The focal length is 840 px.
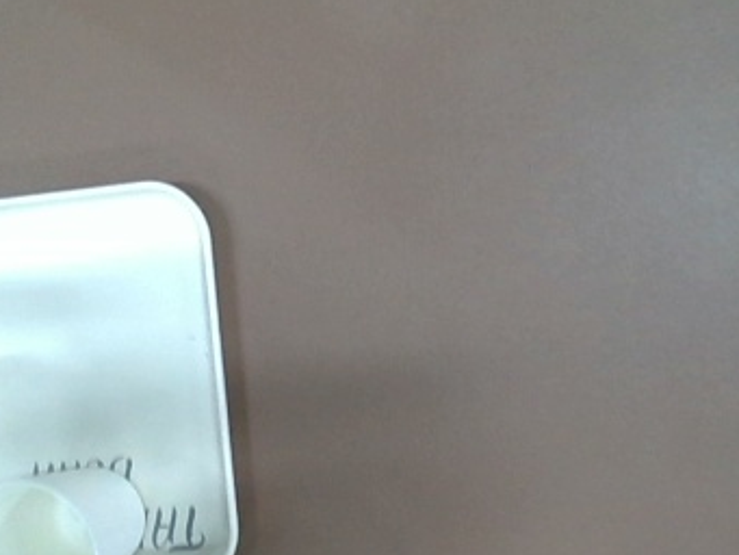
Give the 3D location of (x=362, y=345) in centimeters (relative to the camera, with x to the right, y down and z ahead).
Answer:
(-0.4, 3.6, 43.6)

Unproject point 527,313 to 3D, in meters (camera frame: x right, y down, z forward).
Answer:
(0.079, 0.019, 0.425)

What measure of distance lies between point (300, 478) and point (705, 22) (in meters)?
0.300

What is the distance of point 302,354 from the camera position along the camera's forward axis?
44.1 centimetres

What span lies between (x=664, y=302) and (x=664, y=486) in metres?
0.092

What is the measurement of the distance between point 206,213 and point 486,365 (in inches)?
6.56

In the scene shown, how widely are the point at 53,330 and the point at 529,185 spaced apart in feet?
0.876

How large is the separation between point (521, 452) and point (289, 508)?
0.416ft

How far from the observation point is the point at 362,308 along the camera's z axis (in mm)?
437

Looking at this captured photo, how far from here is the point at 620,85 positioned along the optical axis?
421 millimetres

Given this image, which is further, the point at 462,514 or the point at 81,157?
the point at 81,157

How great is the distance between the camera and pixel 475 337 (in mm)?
429

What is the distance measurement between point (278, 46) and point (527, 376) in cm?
21.1

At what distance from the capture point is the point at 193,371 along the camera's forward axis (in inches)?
17.55

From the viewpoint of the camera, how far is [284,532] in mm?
441

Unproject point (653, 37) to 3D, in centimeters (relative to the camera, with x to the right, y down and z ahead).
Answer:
(13.5, -11.3, 42.0)

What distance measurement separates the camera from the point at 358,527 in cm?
43.6

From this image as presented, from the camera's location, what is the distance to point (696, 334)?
1.361 ft

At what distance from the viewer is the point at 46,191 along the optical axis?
0.461m

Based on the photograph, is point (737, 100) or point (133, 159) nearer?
point (737, 100)
